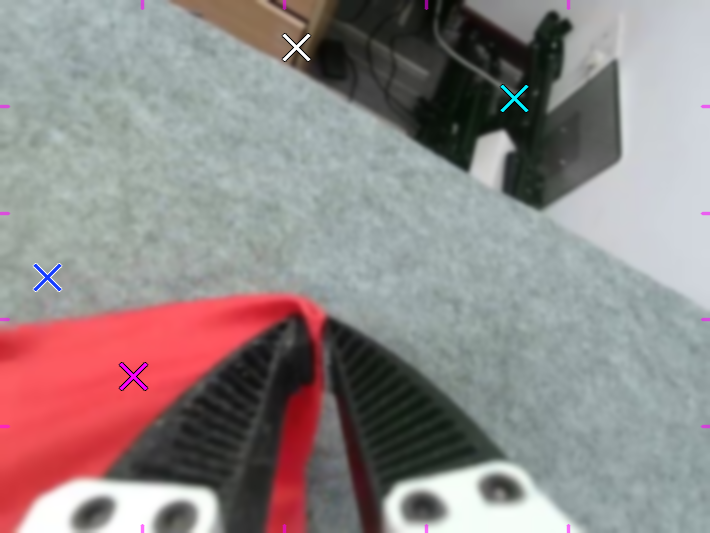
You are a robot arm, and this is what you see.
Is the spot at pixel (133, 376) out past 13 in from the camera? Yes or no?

no

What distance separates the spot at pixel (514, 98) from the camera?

42.4 in from the camera.

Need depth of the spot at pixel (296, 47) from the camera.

Depth: 33.9 in.

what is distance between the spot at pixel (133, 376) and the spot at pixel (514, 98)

About 42.9 in.

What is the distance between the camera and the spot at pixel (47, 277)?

The camera is 6.7 in from the spot at pixel (47, 277).

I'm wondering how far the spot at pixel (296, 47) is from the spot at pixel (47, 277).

Roughly 30.9 in.

